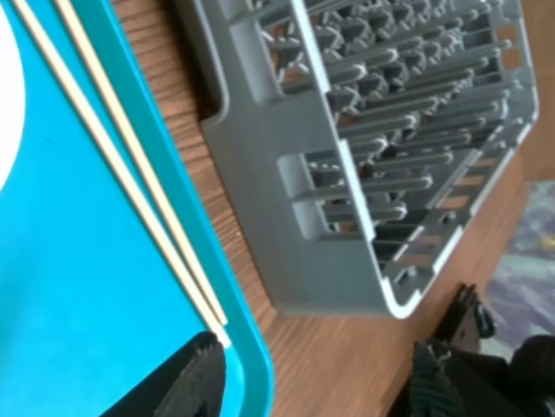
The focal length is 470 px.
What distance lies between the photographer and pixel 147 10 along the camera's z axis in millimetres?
294

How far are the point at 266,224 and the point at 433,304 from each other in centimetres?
32.6

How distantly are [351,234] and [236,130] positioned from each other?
0.10 metres

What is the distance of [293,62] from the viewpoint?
0.27m

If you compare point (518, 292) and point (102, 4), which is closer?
point (102, 4)

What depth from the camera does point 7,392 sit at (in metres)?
0.23

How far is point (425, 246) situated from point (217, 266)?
0.576 ft

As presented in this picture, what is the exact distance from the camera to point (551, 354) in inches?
16.97

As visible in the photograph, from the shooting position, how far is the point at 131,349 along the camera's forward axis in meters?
0.28

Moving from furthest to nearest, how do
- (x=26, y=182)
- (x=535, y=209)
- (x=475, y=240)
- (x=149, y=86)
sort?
(x=535, y=209)
(x=475, y=240)
(x=149, y=86)
(x=26, y=182)

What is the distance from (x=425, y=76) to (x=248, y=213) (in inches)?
12.37

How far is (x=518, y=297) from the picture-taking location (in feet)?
3.36

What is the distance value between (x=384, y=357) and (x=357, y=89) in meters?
0.27

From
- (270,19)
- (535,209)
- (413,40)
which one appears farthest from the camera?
(535,209)

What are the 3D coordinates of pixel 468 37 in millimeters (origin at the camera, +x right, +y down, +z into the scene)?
(272, -242, 627)

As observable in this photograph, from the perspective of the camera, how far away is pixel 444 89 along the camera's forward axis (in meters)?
0.42

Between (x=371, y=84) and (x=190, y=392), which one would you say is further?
(x=371, y=84)

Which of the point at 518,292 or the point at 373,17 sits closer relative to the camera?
the point at 373,17

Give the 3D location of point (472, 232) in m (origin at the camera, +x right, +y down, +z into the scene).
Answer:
(0.292, 0.035, 0.671)

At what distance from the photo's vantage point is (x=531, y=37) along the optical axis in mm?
781

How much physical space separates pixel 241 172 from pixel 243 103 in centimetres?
4.9

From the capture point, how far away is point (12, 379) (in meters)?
0.23

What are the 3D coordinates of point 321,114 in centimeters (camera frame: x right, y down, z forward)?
(2.6, -5.3, 26.2)
